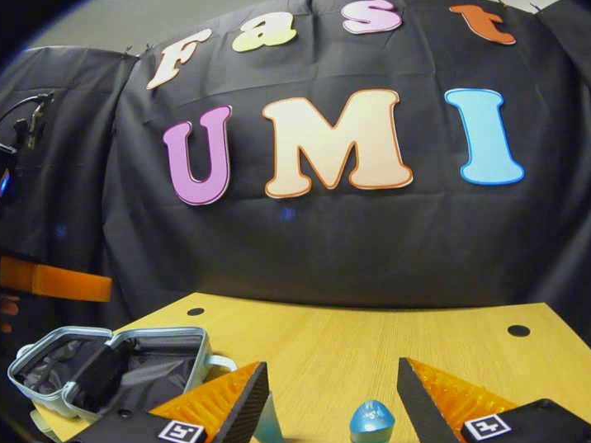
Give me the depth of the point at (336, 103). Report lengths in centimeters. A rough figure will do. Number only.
63
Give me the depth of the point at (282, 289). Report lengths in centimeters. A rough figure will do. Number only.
71
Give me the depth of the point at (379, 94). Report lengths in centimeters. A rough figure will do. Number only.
59
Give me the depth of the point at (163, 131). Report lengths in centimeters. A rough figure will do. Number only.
80
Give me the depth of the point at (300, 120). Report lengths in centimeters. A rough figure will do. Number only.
65
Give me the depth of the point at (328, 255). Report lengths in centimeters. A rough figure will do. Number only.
64
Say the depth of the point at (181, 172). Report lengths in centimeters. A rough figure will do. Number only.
75
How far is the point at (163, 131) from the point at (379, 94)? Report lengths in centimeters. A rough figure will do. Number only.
70
